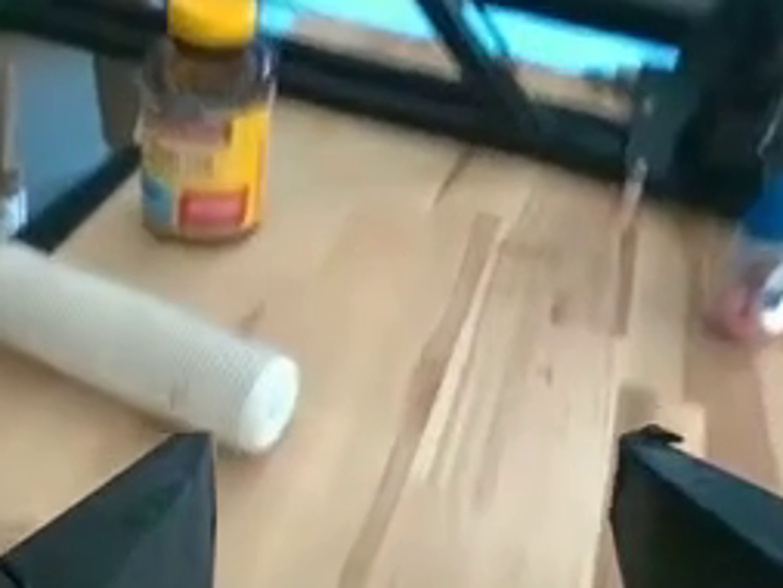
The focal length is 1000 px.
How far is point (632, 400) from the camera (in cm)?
51.7
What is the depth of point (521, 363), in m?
0.532
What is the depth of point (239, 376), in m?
0.428
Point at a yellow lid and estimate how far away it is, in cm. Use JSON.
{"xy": [208, 7], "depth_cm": 52.6}
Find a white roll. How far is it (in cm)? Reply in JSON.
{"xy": [208, 379], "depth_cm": 43.2}
